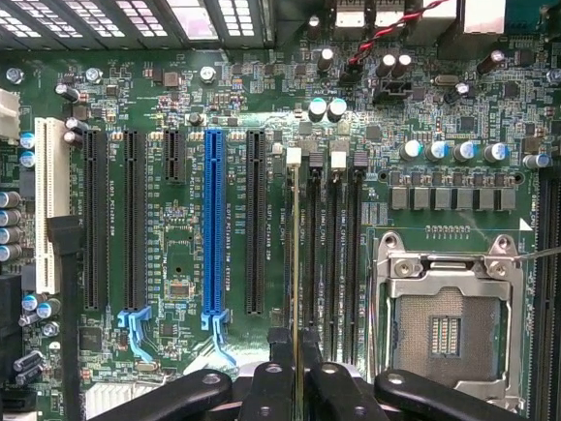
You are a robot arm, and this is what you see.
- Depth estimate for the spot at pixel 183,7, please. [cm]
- roughly 15.7 cm
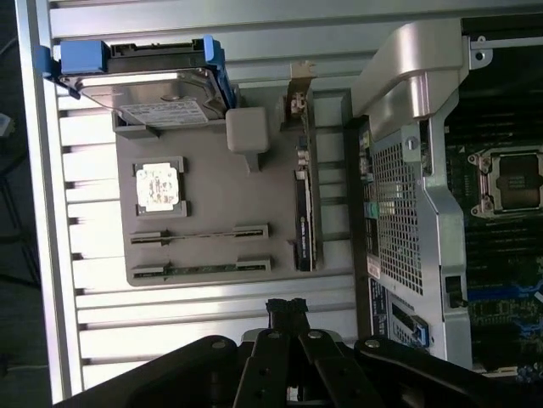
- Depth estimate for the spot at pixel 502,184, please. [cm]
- roughly 35.4 cm
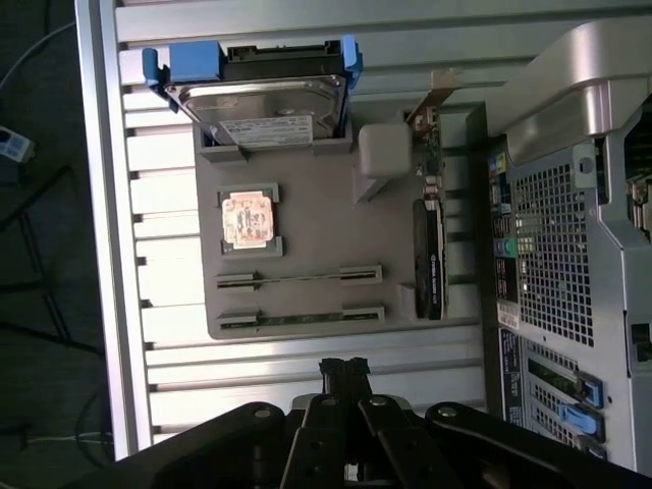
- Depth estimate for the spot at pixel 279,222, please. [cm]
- roughly 36.2 cm
